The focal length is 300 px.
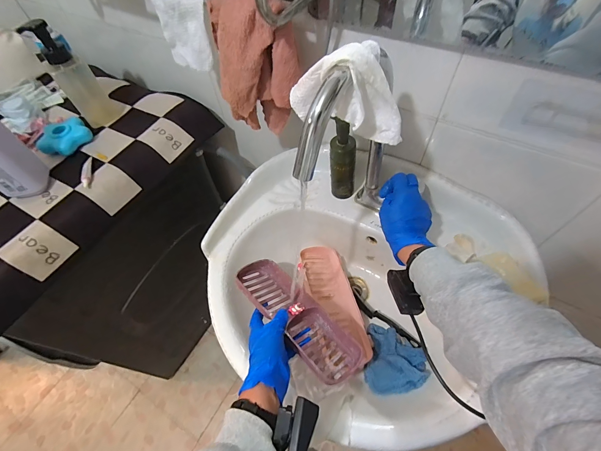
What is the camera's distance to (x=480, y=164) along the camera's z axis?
494mm

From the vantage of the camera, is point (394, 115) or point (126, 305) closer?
point (394, 115)

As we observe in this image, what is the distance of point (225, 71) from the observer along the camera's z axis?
44.4 cm

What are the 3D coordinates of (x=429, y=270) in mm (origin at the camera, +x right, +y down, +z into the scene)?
(162, 57, 374)

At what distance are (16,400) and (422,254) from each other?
154.5 cm

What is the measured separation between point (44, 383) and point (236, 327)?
1174 millimetres

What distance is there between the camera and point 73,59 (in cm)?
59.8

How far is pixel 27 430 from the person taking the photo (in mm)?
1045

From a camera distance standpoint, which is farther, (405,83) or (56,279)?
(56,279)

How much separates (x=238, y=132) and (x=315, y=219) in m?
0.358

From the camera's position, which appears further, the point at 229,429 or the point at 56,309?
the point at 56,309

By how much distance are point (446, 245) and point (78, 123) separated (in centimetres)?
78.3

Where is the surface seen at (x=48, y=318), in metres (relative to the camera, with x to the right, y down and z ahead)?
(-0.495, 0.183, 0.588)

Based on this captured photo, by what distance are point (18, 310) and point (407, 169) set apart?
2.407 ft

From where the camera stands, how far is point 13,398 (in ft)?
3.672

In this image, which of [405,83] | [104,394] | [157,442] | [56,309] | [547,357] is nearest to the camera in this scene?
[547,357]

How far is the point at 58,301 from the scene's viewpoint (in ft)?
1.933

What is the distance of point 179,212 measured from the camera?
2.590 feet

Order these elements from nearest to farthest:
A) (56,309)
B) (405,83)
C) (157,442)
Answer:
(405,83)
(56,309)
(157,442)

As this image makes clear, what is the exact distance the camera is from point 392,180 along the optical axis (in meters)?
0.470

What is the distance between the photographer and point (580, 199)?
44.9cm

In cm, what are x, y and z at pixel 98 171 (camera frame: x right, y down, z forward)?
(-40.6, -10.8, 59.9)

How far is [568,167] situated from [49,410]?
1.642 m
